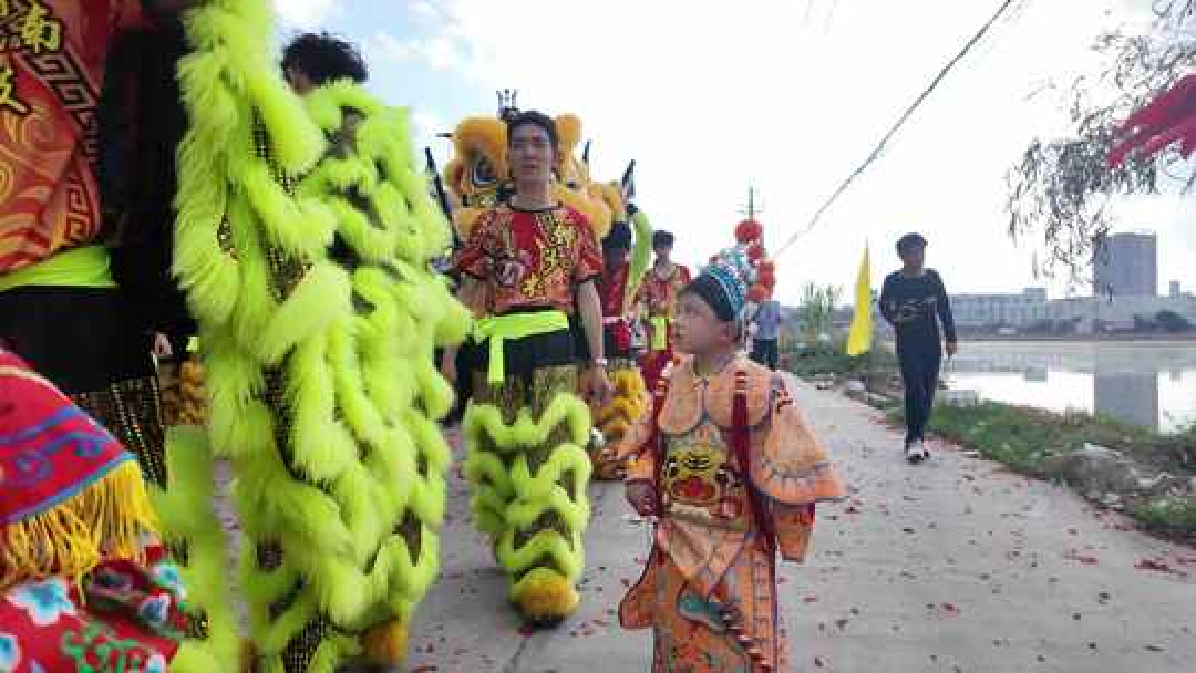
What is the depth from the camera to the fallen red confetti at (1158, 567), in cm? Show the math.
Edge pixels: (1136, 563), (1188, 574)
True size parallel to the image plane: about 25.4 cm
Apparent size = sqrt((1188 - 1136)^2 + (574 - 563)^2) = 53 px
Focal length: about 860 px
Distance from the camera = focal length * true size / apparent size = 860 * 25.4 / 53 = 412.2 cm
